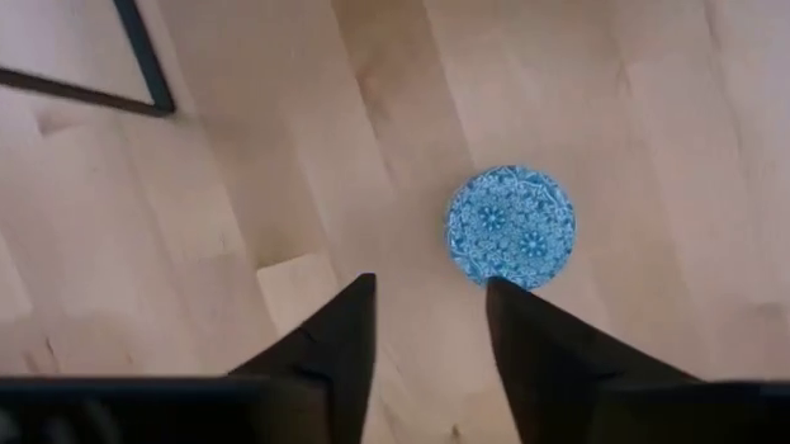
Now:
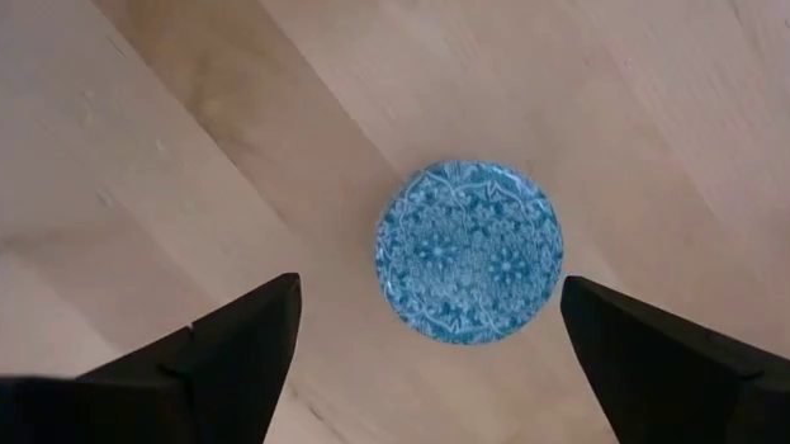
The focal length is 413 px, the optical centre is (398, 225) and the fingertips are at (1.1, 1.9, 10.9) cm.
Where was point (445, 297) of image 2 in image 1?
[486, 250]
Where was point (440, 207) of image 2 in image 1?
[505, 189]
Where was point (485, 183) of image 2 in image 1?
[538, 185]
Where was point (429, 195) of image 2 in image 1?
[500, 180]
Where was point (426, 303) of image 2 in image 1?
[472, 249]
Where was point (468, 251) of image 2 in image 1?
[511, 225]
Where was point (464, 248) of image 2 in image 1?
[510, 222]
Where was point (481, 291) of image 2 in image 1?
[510, 255]
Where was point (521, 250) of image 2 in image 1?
[546, 237]
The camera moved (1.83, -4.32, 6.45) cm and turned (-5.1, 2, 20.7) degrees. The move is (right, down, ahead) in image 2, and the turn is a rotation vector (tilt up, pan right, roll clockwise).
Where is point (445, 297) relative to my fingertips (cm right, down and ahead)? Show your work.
In image 1: (486, 250)
Lens distortion: small
Corrected for the turn = (486, 250) rotated by (5.1, -2, -20.7) degrees = (468, 184)
Shift in y = 184 - 297 = -113 px
Pixels from centre = 184 - 225 = -41 px
Depth = (focal length * move down - pixels from centre * move ahead) / shift = (413 * (-4.32) - (-41) * 6.45) / (-113) = (-1784.16 - (-264.45)) / (-113) = -1519.71 / (-113) = 13.4 cm
Right of the camera = (x - centre x) * depth / focal length = (445 - 398) * 13.4 / 413 = 1.5 cm
Down from the camera = (y - centre y) * depth / focal length = (297 - 225) * 13.4 / 413 = 2.3 cm
Offset = (right, down, depth) - fingertips = (1.5, 2.3, 13.4) - (1.1, 1.9, 10.9) = (0.4, 0.4, 2.5) cm
If I closed now, would that point be between the fingertips? no
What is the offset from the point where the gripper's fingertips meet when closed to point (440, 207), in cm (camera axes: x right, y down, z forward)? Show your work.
In image 1: (505, 189)
Lens distortion: small
Corrected for the turn = (505, 189) rotated by (5.1, -2, -20.7) degrees = (465, 119)
Shift in y = 119 - 207 = -88 px
Pixels from centre = 119 - 225 = -106 px
Depth = (focal length * move down - pixels from centre * move ahead) / shift = (413 * (-4.32) - (-106) * 6.45) / (-88) = (-1784.16 - (-683.7)) / (-88) = -1100.46 / (-88) = 12.5 cm
Right of the camera = (x - centre x) * depth / focal length = (440 - 398) * 12.5 / 413 = 1.3 cm
Down from the camera = (y - centre y) * depth / focal length = (207 - 225) * 12.5 / 413 = -0.5 cm
Offset = (right, down, depth) - fingertips = (1.3, -0.5, 12.5) - (1.1, 1.9, 10.9) = (0.2, -2.4, 1.6) cm
If I closed now, would that point be between the fingertips? no
